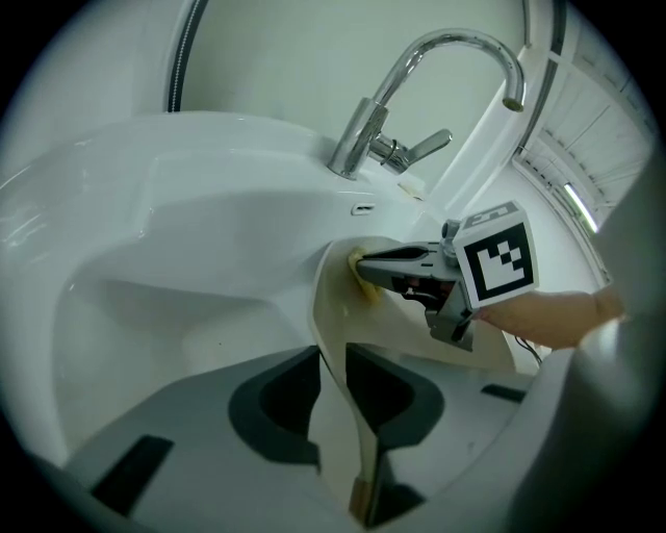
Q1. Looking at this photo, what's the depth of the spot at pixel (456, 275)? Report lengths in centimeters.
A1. Along the camera's viewing axis, the spot at pixel (456, 275) is 11.8 cm out.

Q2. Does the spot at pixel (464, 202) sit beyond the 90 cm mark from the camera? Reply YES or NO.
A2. YES

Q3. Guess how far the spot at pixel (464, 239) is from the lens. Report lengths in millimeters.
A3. Looking through the camera, the spot at pixel (464, 239) is about 97 mm away.

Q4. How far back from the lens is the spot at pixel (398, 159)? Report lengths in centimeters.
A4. The spot at pixel (398, 159) appears at a camera distance of 18.0 cm.

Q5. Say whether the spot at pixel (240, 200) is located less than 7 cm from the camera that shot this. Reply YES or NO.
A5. NO

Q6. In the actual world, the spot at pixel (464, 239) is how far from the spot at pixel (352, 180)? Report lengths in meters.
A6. The 3D distance between the spot at pixel (464, 239) and the spot at pixel (352, 180) comes to 0.163 m.

